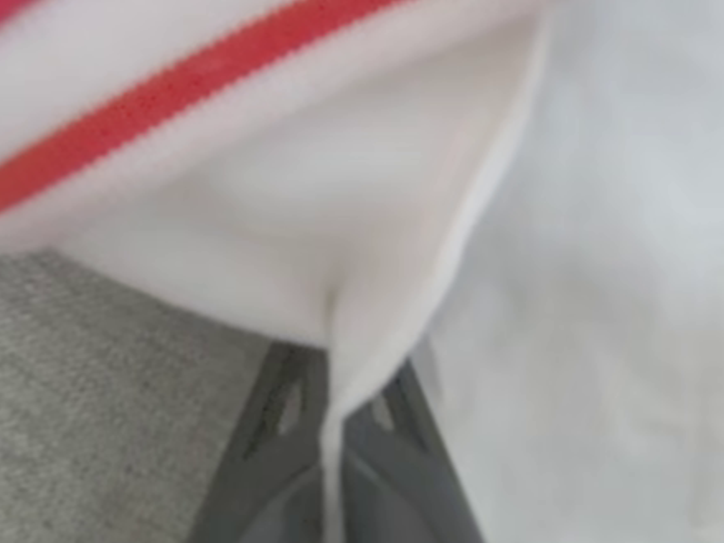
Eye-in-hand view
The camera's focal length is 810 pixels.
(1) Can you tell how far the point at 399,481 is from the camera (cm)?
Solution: approximately 7.2 cm
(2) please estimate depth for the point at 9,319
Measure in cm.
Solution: approximately 10.1 cm
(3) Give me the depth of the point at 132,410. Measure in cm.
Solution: approximately 10.5 cm
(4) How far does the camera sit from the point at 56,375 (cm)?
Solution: approximately 10.3 cm
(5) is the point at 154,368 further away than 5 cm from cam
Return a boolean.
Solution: true
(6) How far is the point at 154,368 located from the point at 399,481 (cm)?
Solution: approximately 4.4 cm
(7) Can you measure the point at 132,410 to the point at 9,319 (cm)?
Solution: approximately 1.9 cm
